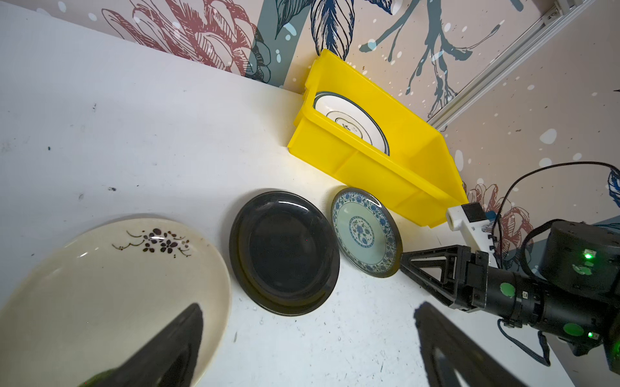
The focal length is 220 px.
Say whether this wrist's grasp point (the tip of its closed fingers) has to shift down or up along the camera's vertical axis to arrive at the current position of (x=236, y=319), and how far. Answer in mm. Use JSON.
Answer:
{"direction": "down", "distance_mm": 76}

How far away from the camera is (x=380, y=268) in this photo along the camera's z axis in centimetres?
34.7

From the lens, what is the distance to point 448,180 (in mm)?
479

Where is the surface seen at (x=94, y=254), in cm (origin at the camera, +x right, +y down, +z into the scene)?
(-19.3, 5.5, 19.5)

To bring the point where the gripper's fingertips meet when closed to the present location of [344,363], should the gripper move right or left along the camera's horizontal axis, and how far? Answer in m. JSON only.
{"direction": "right", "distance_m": 0.042}

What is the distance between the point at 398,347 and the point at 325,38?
0.530m

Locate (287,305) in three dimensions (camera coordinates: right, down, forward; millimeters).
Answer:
(-24, 121, 241)

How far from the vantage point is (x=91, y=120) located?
252mm

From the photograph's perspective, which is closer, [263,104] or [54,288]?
[54,288]

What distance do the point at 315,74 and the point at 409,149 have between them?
358mm

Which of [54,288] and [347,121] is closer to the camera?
[54,288]

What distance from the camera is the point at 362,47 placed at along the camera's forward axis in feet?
1.626

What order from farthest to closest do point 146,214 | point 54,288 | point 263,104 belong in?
1. point 263,104
2. point 146,214
3. point 54,288

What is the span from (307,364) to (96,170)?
0.297 meters

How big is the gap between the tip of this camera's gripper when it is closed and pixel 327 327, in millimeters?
205

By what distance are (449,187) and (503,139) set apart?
322mm

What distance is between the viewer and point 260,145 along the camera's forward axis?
36.8 cm

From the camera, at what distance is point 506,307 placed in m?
0.266

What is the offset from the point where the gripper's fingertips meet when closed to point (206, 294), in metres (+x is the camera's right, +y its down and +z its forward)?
(-0.103, 0.050, 0.127)

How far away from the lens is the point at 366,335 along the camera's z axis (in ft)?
0.939

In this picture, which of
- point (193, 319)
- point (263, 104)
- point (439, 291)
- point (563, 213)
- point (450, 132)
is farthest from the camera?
point (450, 132)

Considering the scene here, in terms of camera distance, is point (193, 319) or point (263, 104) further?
point (263, 104)

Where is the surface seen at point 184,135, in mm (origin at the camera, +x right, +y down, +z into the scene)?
(-174, -70, 305)

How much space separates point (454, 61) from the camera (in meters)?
0.593

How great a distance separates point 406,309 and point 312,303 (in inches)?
7.00

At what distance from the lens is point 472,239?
1.037 feet

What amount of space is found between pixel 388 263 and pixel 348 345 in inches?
5.53
